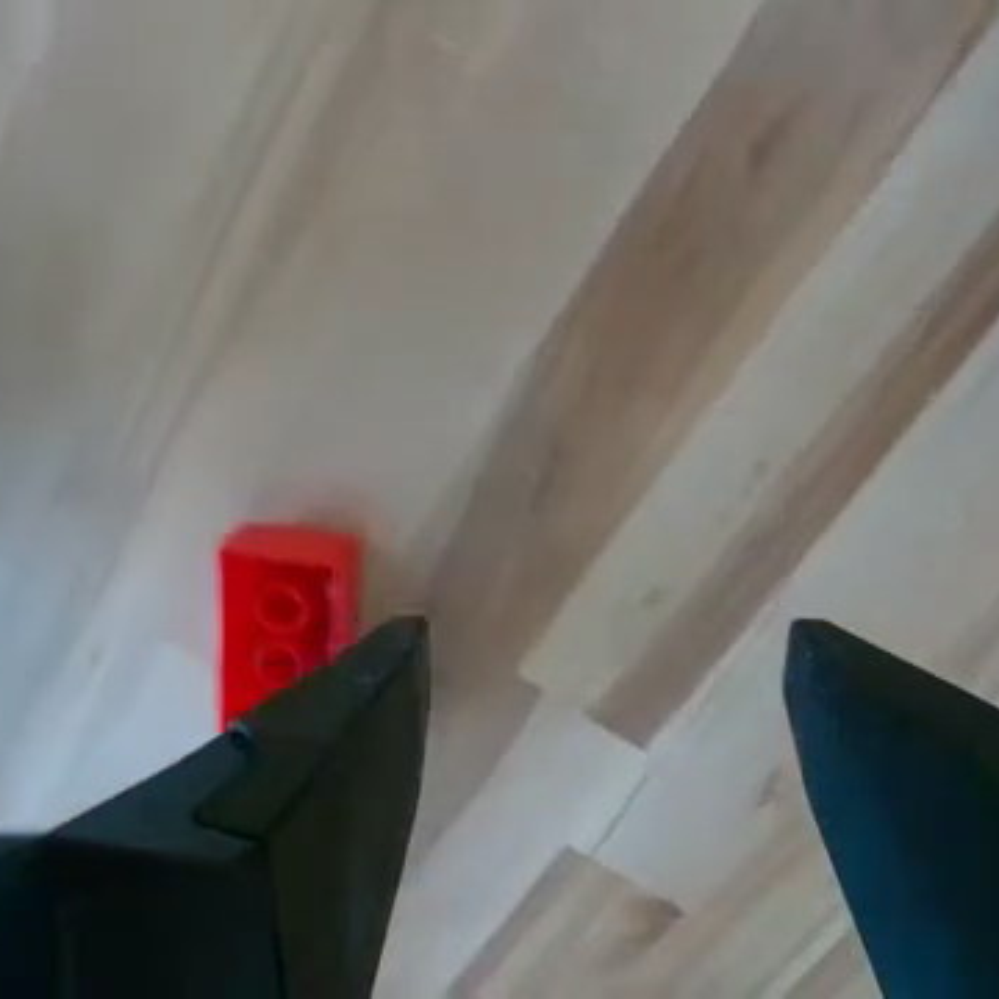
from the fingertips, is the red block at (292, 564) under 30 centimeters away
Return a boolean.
True

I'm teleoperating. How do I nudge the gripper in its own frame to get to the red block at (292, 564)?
Left: 7.3 centimeters, down: 3.5 centimeters, forward: 11.0 centimeters

